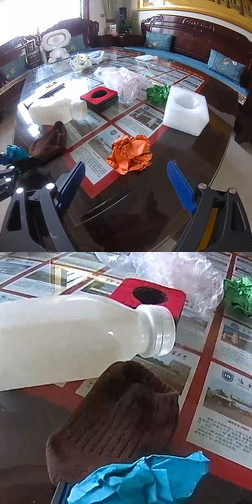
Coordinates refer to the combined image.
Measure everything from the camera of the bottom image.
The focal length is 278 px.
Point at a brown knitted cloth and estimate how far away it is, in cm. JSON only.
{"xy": [115, 421], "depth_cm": 15.9}
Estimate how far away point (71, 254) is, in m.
0.377
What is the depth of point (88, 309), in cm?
16.5
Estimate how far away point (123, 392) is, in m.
0.167
